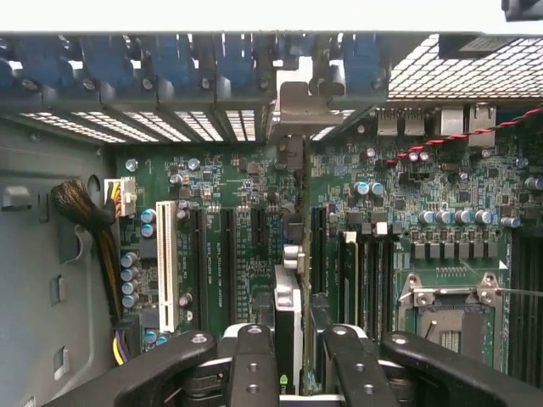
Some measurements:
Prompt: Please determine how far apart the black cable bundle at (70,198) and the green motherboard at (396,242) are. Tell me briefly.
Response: Best guess: 201 millimetres.

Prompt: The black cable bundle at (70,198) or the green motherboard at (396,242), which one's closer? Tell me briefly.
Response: The black cable bundle is the nearer one.

